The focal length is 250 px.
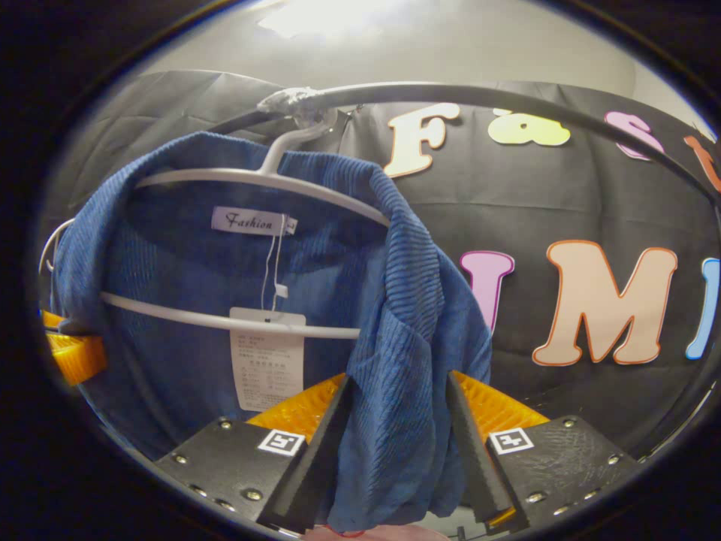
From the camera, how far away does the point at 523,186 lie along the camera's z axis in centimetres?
43.8

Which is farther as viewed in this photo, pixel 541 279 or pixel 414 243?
pixel 541 279

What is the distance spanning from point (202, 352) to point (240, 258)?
70 mm

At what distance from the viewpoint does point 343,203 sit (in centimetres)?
14.2

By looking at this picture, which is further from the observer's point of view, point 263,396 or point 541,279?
point 541,279

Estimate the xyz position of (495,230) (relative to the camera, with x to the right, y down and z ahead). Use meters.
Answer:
(0.303, -0.107, 0.474)

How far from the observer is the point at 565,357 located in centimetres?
32.7

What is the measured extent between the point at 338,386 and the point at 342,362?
0.102ft

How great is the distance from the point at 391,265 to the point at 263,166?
0.335 ft

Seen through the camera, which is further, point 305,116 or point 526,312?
point 526,312

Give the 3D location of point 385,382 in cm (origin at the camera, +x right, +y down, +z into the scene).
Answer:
(1.2, 7.0, 11.8)

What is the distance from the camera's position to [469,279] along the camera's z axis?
0.495 meters

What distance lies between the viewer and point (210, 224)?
0.119m

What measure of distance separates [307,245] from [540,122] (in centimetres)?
74.6

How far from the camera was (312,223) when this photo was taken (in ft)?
0.470

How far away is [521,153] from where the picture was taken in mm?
447

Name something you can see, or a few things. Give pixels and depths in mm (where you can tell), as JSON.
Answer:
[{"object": "white hanger", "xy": [254, 179]}, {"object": "paper tag", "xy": [266, 358], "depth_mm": 130}]

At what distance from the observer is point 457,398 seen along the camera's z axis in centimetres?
9.9
